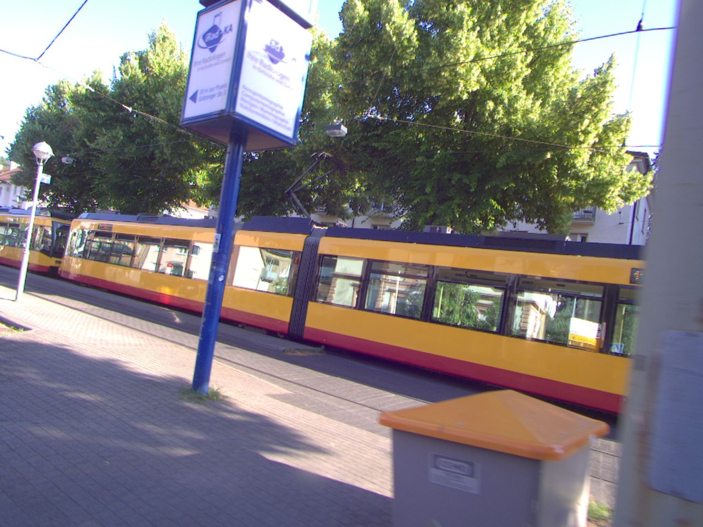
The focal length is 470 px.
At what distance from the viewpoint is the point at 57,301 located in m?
14.5

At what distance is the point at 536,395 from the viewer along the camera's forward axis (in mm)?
9071

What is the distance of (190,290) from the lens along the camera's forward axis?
15526 millimetres

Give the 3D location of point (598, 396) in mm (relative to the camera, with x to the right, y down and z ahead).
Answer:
(4530, 2351, 8531)

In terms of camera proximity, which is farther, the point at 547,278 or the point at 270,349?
the point at 270,349

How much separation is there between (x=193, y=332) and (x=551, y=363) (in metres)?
8.63

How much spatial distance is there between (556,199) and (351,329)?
28.2 feet

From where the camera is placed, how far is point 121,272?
59.6 feet

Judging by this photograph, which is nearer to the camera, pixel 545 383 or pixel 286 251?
pixel 545 383

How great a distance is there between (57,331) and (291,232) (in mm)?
6621

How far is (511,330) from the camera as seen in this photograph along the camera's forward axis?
9628mm

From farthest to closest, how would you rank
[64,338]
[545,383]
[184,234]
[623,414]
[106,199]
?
[106,199], [184,234], [545,383], [623,414], [64,338]

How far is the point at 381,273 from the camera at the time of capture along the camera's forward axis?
11521 mm

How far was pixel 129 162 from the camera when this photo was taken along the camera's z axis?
2945 cm

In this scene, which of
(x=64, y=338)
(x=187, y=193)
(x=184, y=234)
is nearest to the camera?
(x=64, y=338)

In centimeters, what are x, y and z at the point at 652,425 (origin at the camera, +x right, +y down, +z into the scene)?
(535, 277, 828)

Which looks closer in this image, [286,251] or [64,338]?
[64,338]

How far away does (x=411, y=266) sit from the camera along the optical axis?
10970 millimetres

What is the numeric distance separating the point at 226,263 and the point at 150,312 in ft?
32.7

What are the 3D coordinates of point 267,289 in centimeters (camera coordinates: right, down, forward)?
(-301, 89, 1671)

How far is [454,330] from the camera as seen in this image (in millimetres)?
10204

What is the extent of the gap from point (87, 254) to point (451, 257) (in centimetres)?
1702

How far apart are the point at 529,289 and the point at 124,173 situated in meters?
25.4
